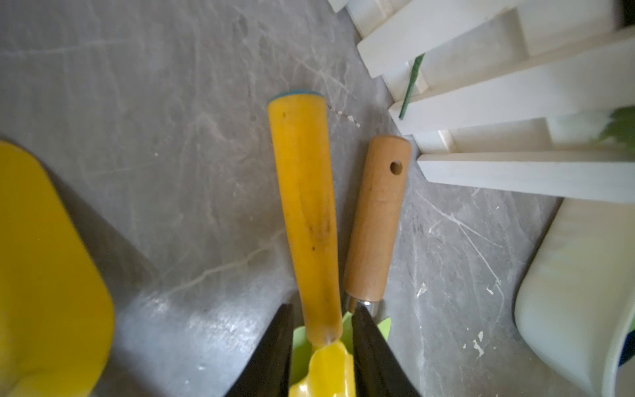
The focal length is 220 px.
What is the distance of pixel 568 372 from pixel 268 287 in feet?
0.818

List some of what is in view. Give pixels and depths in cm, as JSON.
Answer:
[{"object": "wooden handle", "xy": [375, 219], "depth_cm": 11.2}]

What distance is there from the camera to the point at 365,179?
0.382 ft

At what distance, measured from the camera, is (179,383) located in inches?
4.07

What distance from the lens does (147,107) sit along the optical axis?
8.7 centimetres

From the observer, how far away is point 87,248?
0.085 metres

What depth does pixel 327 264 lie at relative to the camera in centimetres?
9.5

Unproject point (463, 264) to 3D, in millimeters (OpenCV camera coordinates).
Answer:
(116, 53, 177)

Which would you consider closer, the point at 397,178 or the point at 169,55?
the point at 169,55

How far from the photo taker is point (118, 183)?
8.6cm

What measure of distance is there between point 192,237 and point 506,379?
32.2 centimetres

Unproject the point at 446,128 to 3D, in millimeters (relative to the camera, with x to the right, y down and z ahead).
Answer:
(64, -30, 109)

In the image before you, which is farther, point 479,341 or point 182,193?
point 479,341

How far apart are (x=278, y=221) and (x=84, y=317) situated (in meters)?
0.073

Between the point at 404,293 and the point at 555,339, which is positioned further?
the point at 555,339

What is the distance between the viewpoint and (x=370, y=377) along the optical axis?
0.064 m

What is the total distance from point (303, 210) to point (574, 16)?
0.318 feet

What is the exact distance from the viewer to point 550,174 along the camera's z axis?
8.7 centimetres
